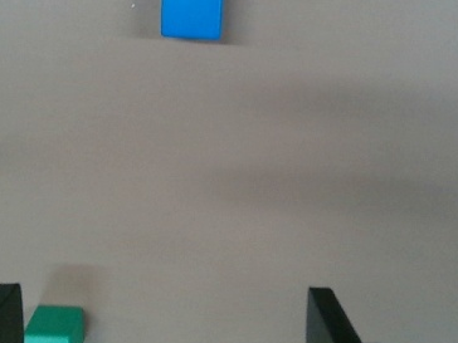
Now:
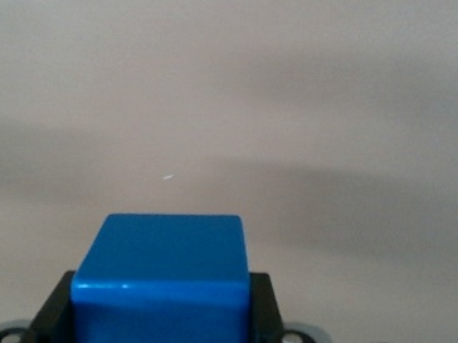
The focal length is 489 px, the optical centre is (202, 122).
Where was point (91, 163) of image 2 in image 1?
[71, 0]
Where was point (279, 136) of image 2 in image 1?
out of view
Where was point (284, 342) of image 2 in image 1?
on the gripper
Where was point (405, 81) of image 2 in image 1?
out of view
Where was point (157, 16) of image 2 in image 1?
out of view
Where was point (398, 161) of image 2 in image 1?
out of view
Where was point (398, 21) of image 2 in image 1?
out of view
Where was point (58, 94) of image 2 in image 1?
out of view
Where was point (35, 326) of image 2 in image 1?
on the gripper
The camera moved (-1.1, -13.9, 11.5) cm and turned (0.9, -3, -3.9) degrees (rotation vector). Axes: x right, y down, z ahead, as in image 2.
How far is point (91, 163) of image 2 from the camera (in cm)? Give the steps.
Match in image 1: (71, 0)
Lens distortion: small
Without the rotation = (71, 0) rotated by (-0.9, 3, 3.9) degrees = (107, 2)
Disparity in y = 2 - 163 = -161 px
Pixels from centre = 2 - 122 = -120 px
Depth = (focal length * move down - pixels from centre * move ahead) / disparity = (489 * (-13.9) - (-120) * 11.5) / (-161) = (-6797.1 - (-1380)) / (-161) = -5417.1 / (-161) = 33.6 cm
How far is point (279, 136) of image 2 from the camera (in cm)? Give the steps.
Match in image 1: out of view, so can't triangulate
Depth ≈ 31.7 cm
